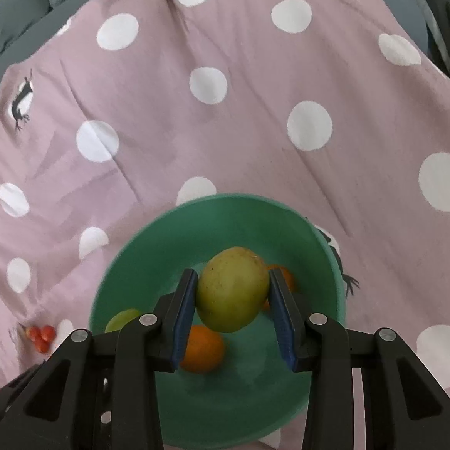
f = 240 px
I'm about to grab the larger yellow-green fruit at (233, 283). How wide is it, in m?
0.031
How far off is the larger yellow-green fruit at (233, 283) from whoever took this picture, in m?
0.097
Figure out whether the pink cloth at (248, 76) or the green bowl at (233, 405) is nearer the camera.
green bowl
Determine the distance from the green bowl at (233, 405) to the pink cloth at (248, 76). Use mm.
398
